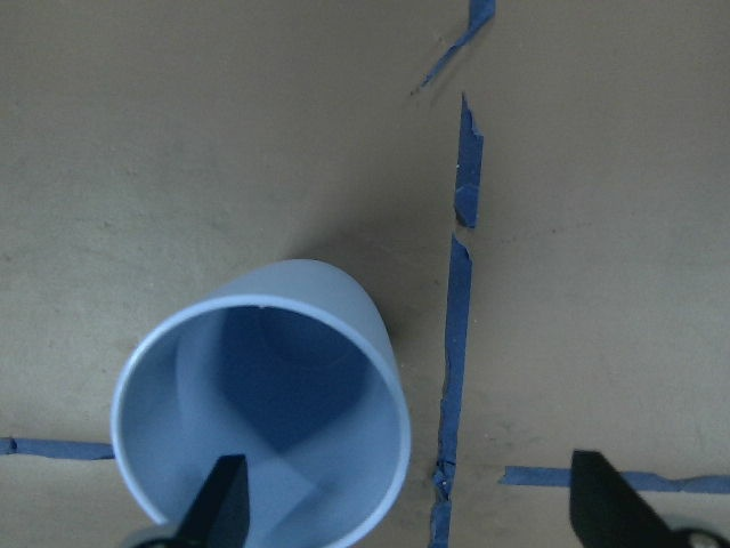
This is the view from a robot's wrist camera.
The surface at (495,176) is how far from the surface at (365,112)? The estimated distance from the surface at (495,176) to the surface at (365,112) is 60 mm.
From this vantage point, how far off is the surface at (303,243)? Along the camera's viewing axis, the surface at (303,243) is 229 mm out.
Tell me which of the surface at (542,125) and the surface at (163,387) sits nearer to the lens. In the comparison between the surface at (542,125) and the surface at (163,387), the closer to the camera is the surface at (163,387).
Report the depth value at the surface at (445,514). The depth at the surface at (445,514) is 256 mm.
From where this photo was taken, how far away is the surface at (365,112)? The surface at (365,112) lies at roughly 216 mm from the camera.
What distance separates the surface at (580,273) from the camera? The photo places the surface at (580,273) at a depth of 229 mm.
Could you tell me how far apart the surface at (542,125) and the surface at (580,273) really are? The real-world distance between the surface at (542,125) and the surface at (580,273) is approximately 66 mm.
